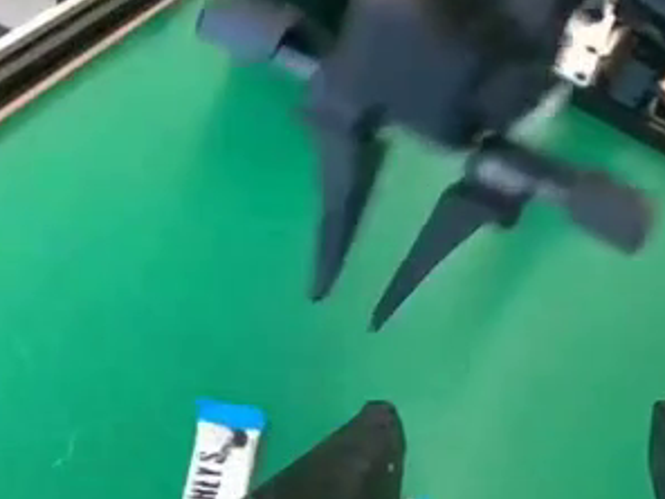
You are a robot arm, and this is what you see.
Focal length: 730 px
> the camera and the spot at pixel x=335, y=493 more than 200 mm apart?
No.
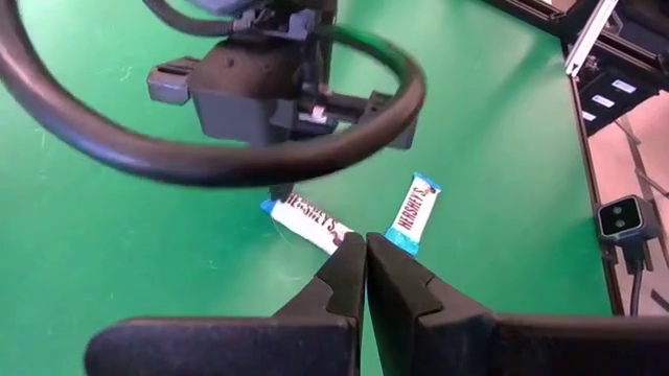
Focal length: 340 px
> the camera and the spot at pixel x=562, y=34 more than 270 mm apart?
Yes.
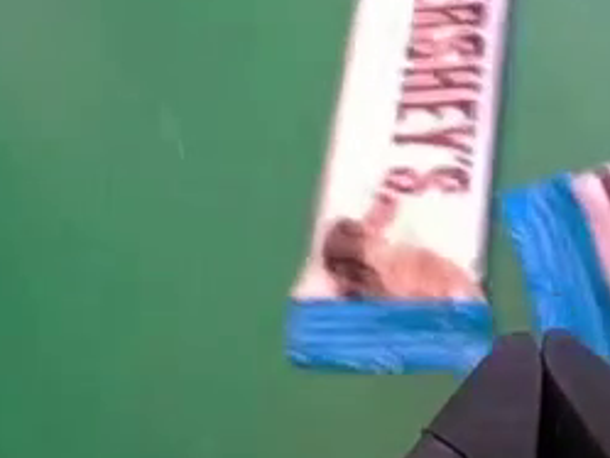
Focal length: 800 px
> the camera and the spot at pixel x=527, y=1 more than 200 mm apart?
No.
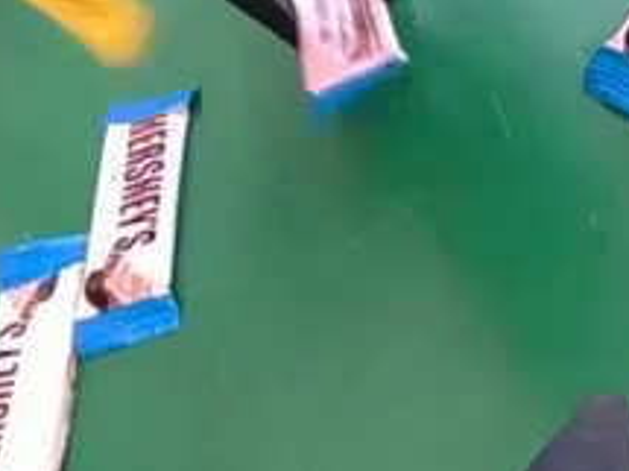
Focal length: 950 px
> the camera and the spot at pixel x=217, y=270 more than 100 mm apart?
Yes.
